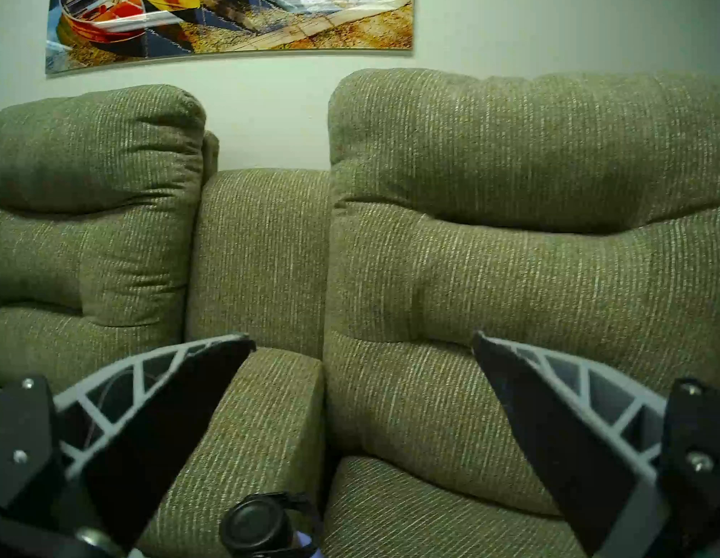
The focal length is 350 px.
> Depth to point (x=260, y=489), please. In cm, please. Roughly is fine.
35 centimetres from the camera.
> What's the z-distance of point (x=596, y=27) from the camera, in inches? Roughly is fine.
Point (x=596, y=27) sits about 30 inches away.
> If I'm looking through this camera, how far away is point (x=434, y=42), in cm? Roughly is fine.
Point (x=434, y=42) sits about 83 centimetres away.
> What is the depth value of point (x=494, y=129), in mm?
Maybe 472 millimetres.
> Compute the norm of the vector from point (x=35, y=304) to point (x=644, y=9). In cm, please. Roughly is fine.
Best guess: 170 centimetres.
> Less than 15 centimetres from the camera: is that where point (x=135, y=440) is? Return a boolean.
true
